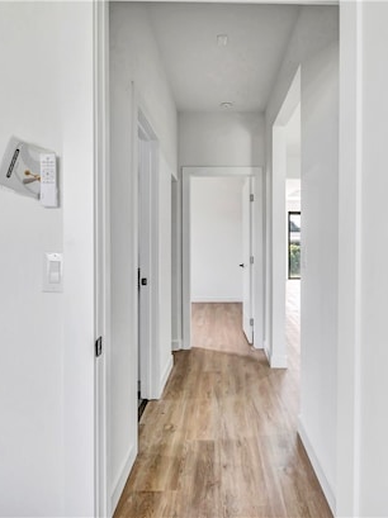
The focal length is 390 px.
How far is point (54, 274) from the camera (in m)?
1.21
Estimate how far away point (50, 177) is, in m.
1.18
